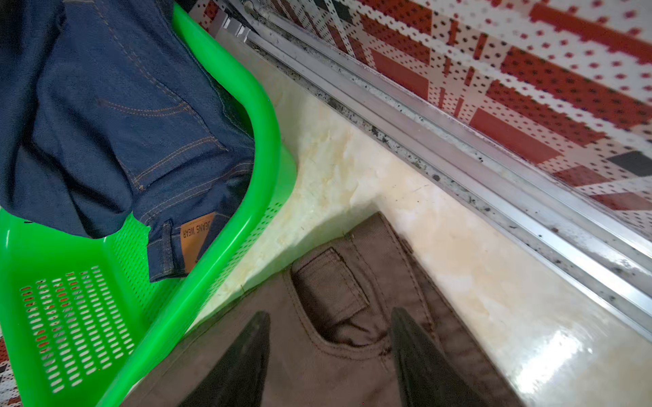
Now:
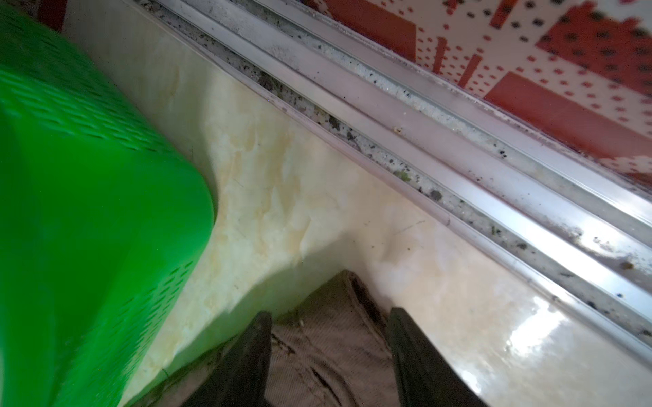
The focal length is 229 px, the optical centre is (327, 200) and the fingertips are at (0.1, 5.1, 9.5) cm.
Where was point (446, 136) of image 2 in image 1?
[445, 145]
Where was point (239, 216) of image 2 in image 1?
[311, 182]
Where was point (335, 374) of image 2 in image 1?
[368, 278]
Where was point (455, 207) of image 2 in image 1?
[448, 185]
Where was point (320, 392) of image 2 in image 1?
[356, 290]
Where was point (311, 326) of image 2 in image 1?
[358, 238]
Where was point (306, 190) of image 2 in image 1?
[357, 165]
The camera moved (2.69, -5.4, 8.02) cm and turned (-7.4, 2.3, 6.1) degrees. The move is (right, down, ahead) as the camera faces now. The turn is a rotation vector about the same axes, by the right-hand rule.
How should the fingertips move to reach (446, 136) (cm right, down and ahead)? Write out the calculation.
Match in image 1: (445, 145)
Lens distortion: small
Without the rotation = (445, 145) rotated by (7.4, -2.3, -6.1) degrees = (430, 102)
Disparity in y = 102 - 136 = -34 px
Pixels from centre = 102 - 200 = -98 px
Depth = (focal length * move down - pixels from centre * move ahead) / disparity = (229 * (-5.4) - (-98) * 8.02) / (-34) = (-1236.6 - (-785.96)) / (-34) = -450.64 / (-34) = 13.3 cm
Right of the camera ~ 6.9 cm
Down from the camera ~ -3.5 cm
From the fingertips = (right, down, depth) - fingertips = (6.9, -3.5, 13.3) - (0.1, 5.1, 9.5) = (6.8, -8.6, 3.8) cm
Is that point where the fingertips would close? no
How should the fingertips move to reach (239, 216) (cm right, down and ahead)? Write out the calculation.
Match in image 1: (311, 182)
Lens distortion: small
Without the rotation = (311, 182) rotated by (7.4, -2.3, -6.1) degrees = (298, 154)
Disparity in y = 154 - 216 = -62 px
Pixels from centre = 154 - 200 = -46 px
Depth = (focal length * move down - pixels from centre * move ahead) / disparity = (229 * (-5.4) - (-46) * 8.02) / (-62) = (-1236.6 - (-368.92)) / (-62) = -867.68 / (-62) = 14.0 cm
Right of the camera = (x - centre x) * depth / focal length = (239 - 327) * 14.0 / 229 = -5.4 cm
Down from the camera = (y - centre y) * depth / focal length = (216 - 200) * 14.0 / 229 = 1.0 cm
From the fingertips = (right, down, depth) - fingertips = (-5.4, 1.0, 14.0) - (0.1, 5.1, 9.5) = (-5.5, -4.1, 4.5) cm
Is that point where the fingertips would close? no
